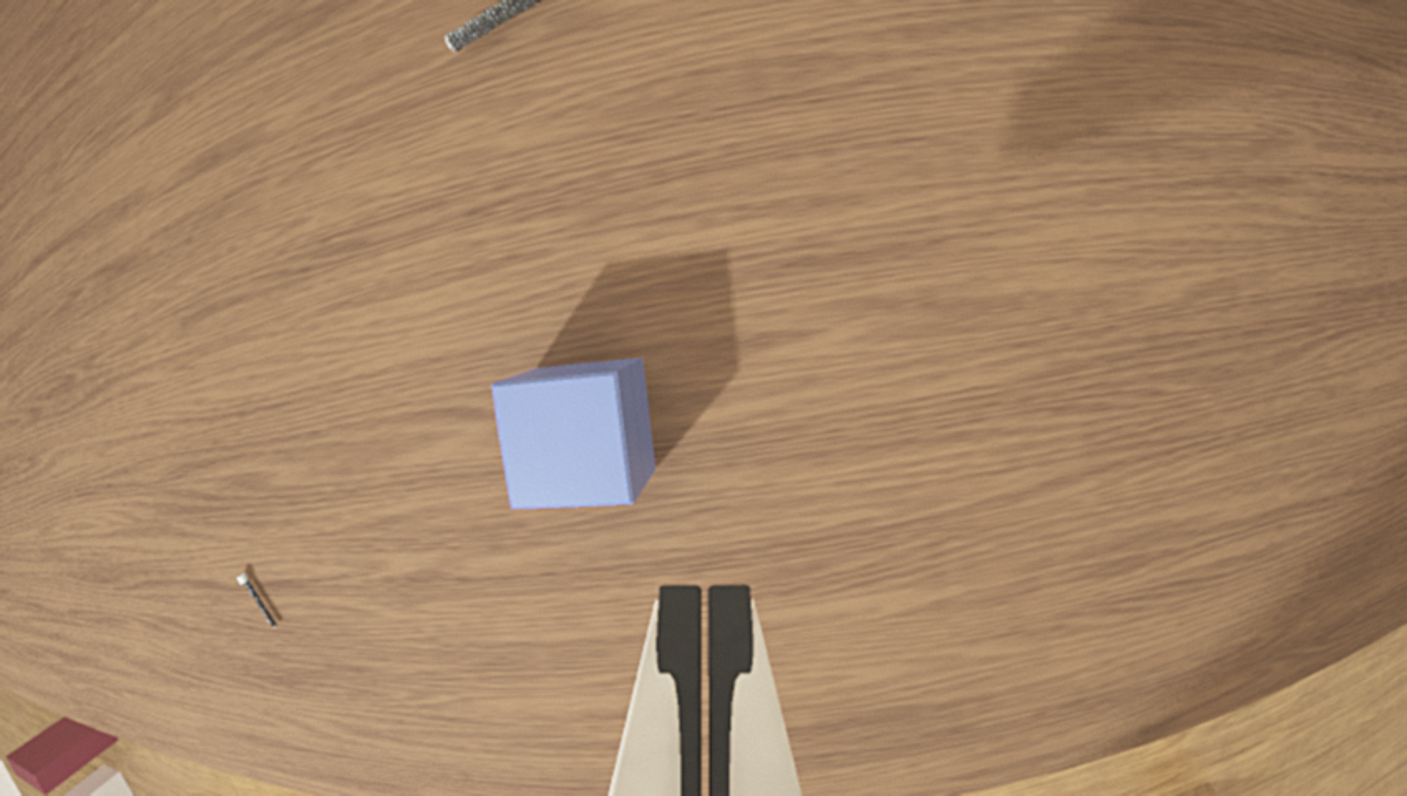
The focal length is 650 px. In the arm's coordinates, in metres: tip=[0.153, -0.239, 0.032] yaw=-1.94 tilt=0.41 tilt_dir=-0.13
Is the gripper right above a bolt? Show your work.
Bolt: at (256, 597)
Where the gripper would land: (738, 453)
Gap right in the image: about -0.212 m
Gap up in the image: about -0.076 m
Image right, in the arm's axes = (cos(yaw), sin(yaw)) = (cos(-1.94), sin(-1.94)) = (-0.361, -0.933)
Image up, in the arm's axes = (-sin(yaw), cos(yaw)) = (0.933, -0.361)
Move = gap right * image right + gap up * image up = -0.212 * (-0.361, -0.933) + (-0.076) * (0.933, -0.361) = (0.006, 0.225) m
New position = tip + move = (0.153, -0.239) + (0.006, 0.225) = (0.159, -0.014) m
Distance to move = sqrt(0.006^2 + 0.225^2) = 0.225 m
Lined up (within 0.02 m)? 0.225 >= 0.02, so no
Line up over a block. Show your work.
Block: at (574, 435)
Where the gripper would land: (738, 453)
Gap right in the image: about -0.041 m
Gap up in the image: about 0.013 m
Image right, in the arm's axes = (cos(yaw), sin(yaw)) = (cos(-1.94), sin(-1.94)) = (-0.361, -0.933)
Image up, in the arm's axes = (-sin(yaw), cos(yaw)) = (0.933, -0.361)
Move = gap right * image right + gap up * image up = -0.041 * (-0.361, -0.933) + 0.013 * (0.933, -0.361) = (0.027, 0.034) m
New position = tip + move = (0.153, -0.239) + (0.027, 0.034) = (0.180, -0.205) m
Distance to move = sqrt(0.027^2 + 0.034^2) = 0.043 m
Lined up before the move (within 0.02 m)? 0.043 >= 0.02, so no
